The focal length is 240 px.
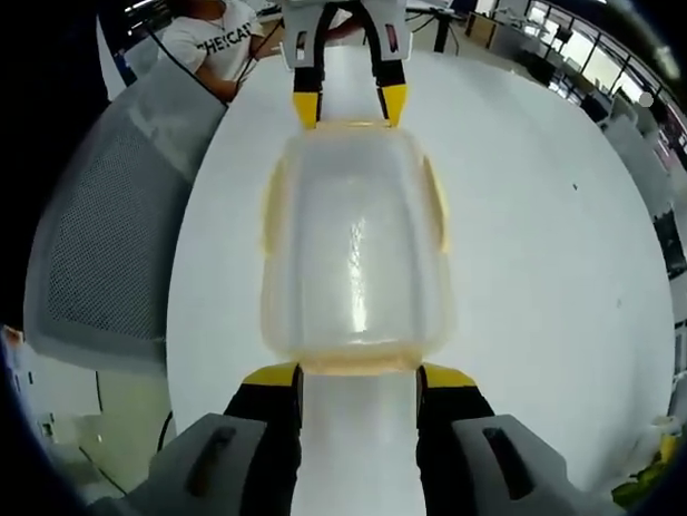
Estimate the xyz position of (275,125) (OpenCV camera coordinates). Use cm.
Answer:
(-9.8, -18.8, 28.8)

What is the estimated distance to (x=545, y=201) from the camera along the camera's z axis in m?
0.230

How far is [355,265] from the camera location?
17.8 cm

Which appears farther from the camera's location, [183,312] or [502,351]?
[183,312]

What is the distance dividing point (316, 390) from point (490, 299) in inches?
6.90

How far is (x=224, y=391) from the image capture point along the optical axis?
0.168 meters

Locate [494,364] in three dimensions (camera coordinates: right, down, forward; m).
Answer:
(0.136, 0.097, 0.166)

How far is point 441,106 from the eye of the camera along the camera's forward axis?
0.985ft

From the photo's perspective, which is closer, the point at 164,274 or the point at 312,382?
the point at 312,382

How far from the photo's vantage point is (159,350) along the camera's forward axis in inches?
7.24

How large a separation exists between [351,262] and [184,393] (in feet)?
0.691

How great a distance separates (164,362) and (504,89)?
2.611ft

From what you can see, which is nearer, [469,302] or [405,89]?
[405,89]

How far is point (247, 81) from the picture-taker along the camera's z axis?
14.43 inches

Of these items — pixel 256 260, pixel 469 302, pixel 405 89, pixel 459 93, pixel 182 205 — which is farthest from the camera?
pixel 459 93

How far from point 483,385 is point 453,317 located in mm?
72

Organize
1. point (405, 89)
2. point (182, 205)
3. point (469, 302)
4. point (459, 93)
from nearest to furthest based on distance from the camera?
1. point (405, 89)
2. point (469, 302)
3. point (182, 205)
4. point (459, 93)

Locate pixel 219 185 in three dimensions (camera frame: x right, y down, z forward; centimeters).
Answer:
(-15.2, -8.9, 25.2)

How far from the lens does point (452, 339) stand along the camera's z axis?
0.178 metres

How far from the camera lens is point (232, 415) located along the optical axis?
0.060 meters

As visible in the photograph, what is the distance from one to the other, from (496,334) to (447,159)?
206 millimetres

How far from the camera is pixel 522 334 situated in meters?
0.173

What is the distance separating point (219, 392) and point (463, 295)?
0.787 feet
